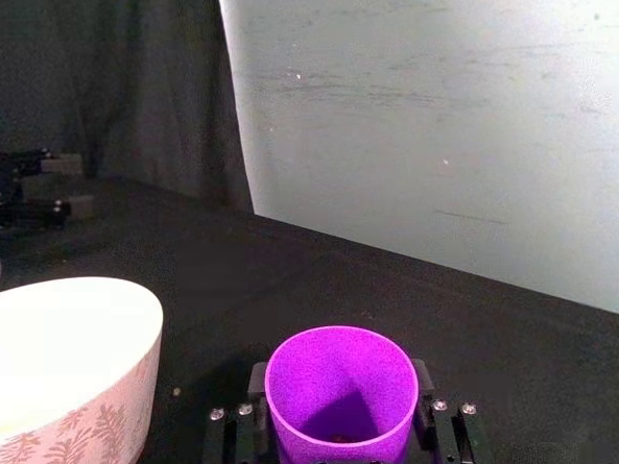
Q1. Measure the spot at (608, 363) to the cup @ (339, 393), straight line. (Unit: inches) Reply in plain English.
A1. The distance of the spot at (608, 363) from the cup @ (339, 393) is about 9.0 in.

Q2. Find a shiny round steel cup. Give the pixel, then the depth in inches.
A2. I don't see any shiny round steel cup in this image.

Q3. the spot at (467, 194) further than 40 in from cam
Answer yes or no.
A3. No.

